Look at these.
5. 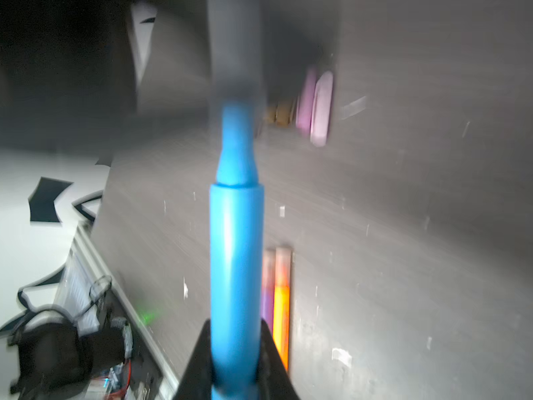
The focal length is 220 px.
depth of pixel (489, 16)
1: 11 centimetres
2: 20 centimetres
2
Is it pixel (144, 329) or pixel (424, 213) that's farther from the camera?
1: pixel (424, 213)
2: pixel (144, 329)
2
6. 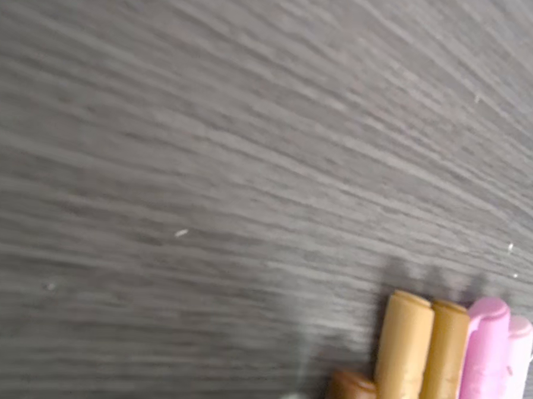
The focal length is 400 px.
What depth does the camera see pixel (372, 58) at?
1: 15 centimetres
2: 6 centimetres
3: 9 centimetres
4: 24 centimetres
3
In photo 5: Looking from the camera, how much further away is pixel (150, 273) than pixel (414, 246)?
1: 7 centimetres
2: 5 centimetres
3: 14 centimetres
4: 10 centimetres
3
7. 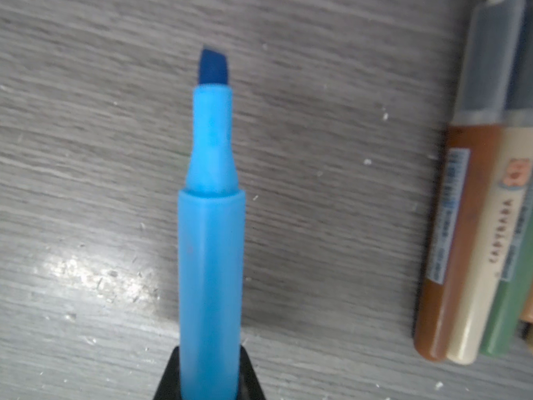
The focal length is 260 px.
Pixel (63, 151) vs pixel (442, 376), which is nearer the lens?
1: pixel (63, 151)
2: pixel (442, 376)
1
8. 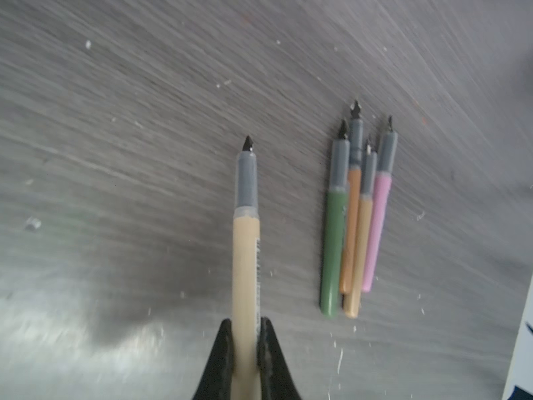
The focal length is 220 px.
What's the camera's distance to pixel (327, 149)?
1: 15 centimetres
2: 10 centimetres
1
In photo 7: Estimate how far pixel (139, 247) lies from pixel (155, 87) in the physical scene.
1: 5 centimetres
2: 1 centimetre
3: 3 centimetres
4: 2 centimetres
1
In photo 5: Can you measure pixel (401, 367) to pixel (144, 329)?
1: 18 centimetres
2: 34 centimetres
2
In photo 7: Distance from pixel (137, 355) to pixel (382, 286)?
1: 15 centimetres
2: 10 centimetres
2
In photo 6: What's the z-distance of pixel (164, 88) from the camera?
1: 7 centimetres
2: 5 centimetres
1
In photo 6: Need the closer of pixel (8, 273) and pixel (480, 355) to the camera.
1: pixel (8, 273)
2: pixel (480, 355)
1
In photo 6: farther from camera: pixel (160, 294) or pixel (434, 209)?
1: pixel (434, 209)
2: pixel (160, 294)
1
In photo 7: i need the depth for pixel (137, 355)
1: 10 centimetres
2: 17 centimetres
1
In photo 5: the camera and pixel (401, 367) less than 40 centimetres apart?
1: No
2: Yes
2
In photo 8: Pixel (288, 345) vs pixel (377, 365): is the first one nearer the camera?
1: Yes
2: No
1
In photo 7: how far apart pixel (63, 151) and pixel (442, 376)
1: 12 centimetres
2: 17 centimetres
2
